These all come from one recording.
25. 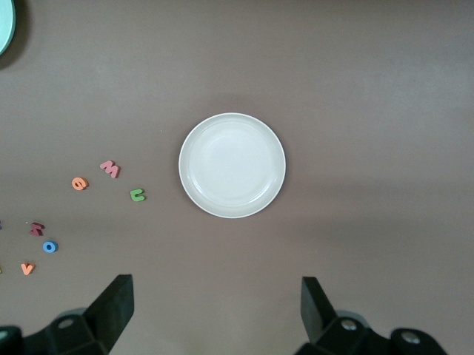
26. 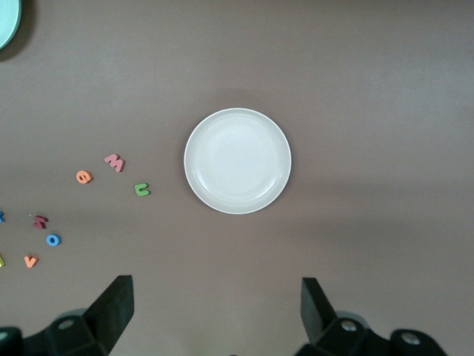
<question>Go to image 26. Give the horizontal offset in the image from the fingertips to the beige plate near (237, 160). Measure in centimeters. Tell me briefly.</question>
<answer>Best guess: 1.2 centimetres right.</answer>
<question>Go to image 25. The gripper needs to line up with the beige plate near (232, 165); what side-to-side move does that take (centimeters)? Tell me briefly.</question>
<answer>Probably 0.3 centimetres right.</answer>
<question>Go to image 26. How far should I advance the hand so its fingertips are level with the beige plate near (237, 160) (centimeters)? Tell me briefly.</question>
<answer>The beige plate near (237, 160): 39.6 centimetres.</answer>
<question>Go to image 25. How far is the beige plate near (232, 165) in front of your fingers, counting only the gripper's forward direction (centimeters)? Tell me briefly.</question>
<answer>About 39.8 centimetres, forward only.</answer>
